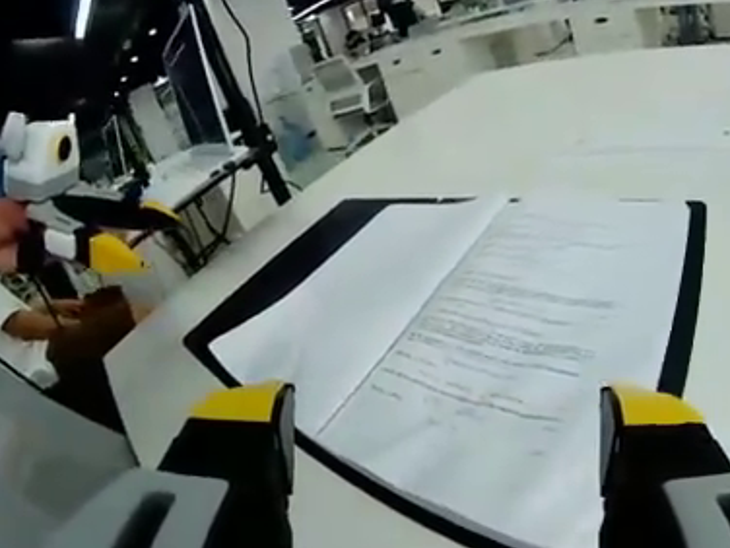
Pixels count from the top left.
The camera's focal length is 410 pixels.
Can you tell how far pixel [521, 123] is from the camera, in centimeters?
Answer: 59.9 cm
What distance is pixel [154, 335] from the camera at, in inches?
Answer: 20.6 in
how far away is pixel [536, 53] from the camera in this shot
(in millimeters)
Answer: 2961 mm
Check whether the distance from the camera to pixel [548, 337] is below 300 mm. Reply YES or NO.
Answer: YES
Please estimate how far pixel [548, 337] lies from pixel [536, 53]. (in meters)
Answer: 3.601 m
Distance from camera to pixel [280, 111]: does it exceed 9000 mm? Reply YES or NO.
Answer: NO
